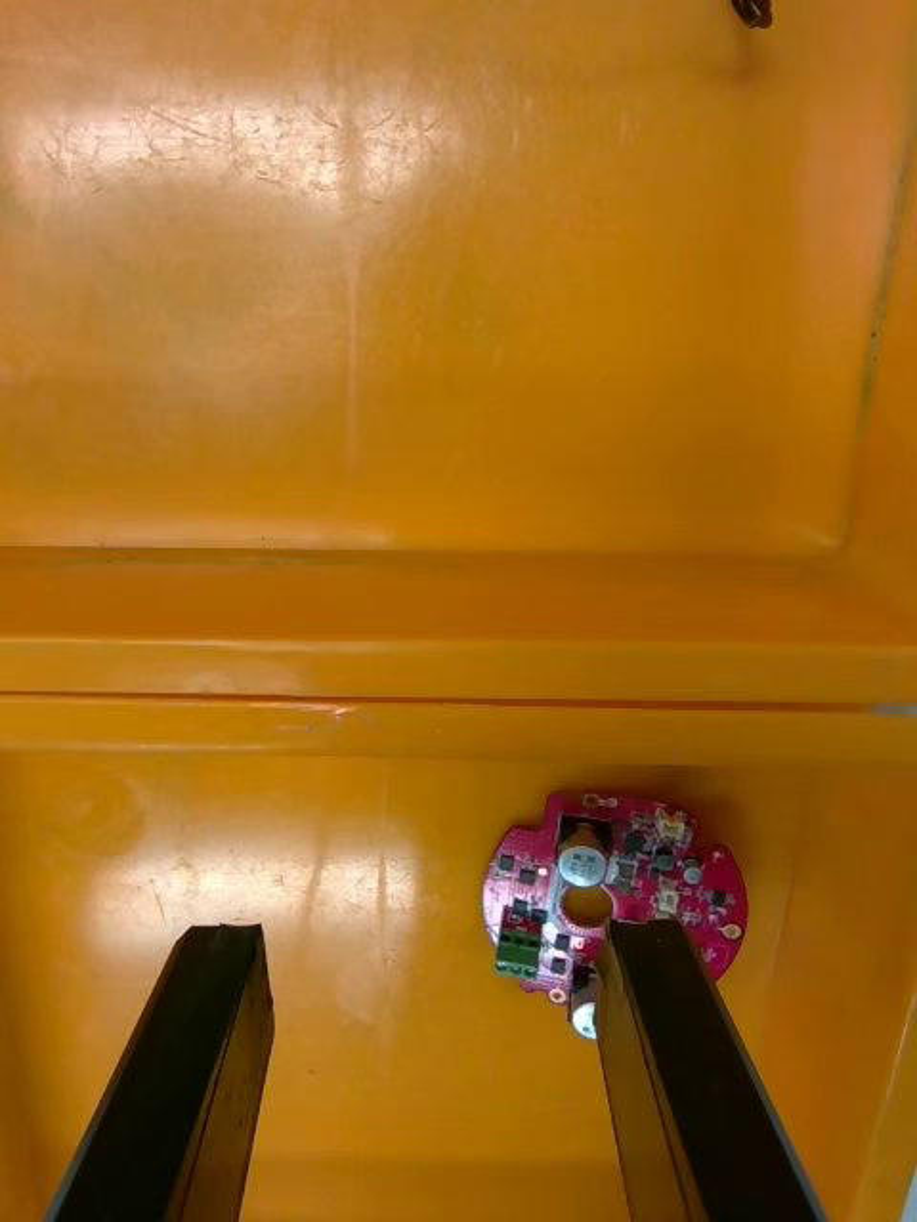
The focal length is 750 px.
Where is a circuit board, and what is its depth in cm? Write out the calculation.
Location: (545, 905)
Edges: (483, 909), (738, 869)
Apparent size = √((738 − 483)² + (909 − 869)²) = 258 px
Physical size ≈ 9.0 cm
Depth = focal length × physical size ÷ apparent size = 750 × 9.0 ÷ 258 = 26.2 cm
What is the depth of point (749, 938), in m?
0.274
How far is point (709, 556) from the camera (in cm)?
23.5
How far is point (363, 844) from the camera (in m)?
0.268
